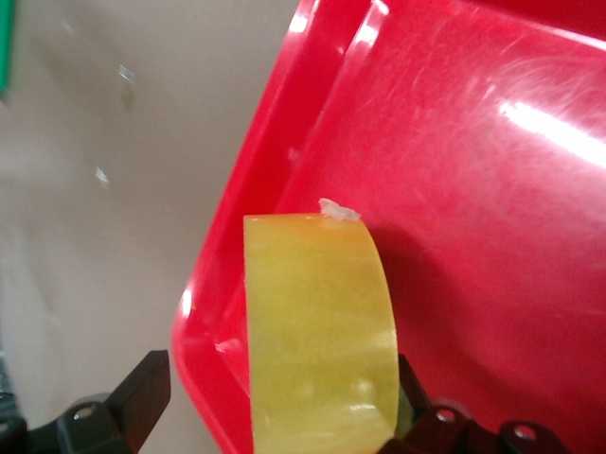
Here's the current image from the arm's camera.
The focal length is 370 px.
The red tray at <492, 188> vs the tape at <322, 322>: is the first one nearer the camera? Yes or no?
No
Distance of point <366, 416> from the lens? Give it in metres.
Around 0.119 m.
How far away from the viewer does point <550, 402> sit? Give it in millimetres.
It's 152 mm away.
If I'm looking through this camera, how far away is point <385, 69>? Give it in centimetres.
It's roughly 19.7 cm from the lens.
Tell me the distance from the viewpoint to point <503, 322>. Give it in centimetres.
16.3 cm or so.
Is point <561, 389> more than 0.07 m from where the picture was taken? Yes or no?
Yes
